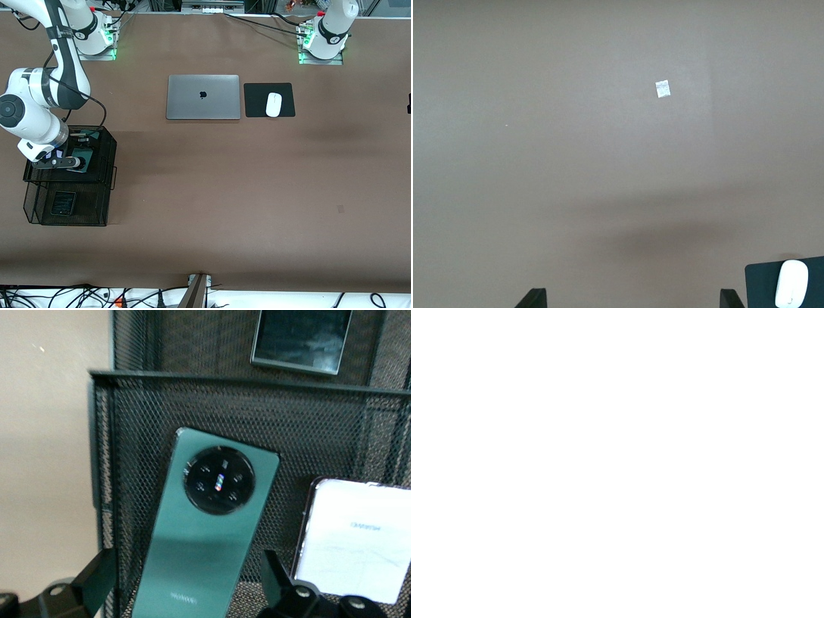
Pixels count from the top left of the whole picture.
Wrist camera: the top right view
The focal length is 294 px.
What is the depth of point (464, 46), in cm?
56.6
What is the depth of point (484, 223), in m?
0.632
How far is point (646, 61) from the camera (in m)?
0.559
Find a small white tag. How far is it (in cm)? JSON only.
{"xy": [662, 89], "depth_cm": 56.8}
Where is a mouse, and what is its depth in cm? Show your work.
Location: (792, 283)
Endpoints: (777, 282), (807, 287)
Size in pixels = sqrt((807 - 777)^2 + (287 - 282)^2) = 30 px
Actual size ≈ 6.2 cm
Distance = focal length * actual size / size in pixels = 294 * 6.2 / 30 = 60.8 cm
